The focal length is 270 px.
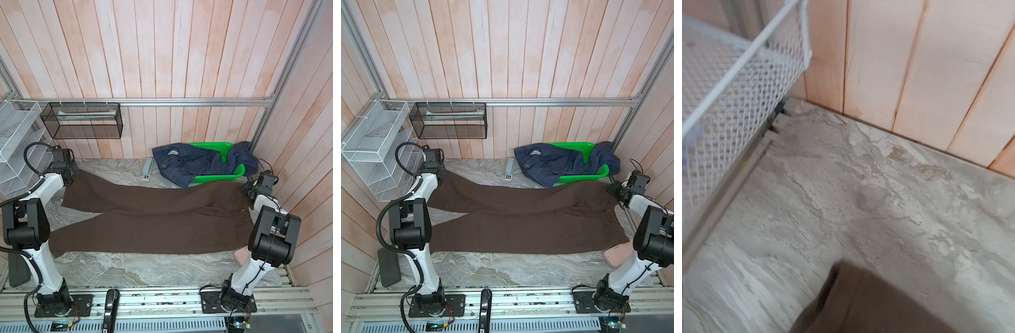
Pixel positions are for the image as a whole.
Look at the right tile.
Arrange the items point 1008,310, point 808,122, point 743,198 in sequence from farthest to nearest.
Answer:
point 808,122 → point 743,198 → point 1008,310

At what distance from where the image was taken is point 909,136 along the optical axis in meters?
0.338

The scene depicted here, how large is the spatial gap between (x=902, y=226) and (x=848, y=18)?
7.66 inches

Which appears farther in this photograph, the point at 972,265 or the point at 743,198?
the point at 743,198

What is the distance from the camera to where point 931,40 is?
0.253m

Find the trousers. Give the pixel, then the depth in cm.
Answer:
[863,307], 21.9 cm

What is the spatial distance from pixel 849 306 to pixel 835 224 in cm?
7.5

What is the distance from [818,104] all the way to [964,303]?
10.45 inches

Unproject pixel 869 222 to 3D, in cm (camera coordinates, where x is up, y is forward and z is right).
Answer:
(-5.4, 26.8, 1.9)

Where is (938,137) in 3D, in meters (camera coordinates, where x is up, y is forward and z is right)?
(0.029, 0.322, 0.102)

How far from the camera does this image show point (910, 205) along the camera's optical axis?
0.279m

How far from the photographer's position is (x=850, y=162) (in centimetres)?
30.3

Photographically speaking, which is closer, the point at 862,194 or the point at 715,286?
the point at 715,286

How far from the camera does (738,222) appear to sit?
0.262 metres

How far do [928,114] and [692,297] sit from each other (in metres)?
0.293

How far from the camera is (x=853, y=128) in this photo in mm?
329

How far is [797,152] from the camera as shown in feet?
1.014

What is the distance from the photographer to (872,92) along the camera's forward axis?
1.036 ft
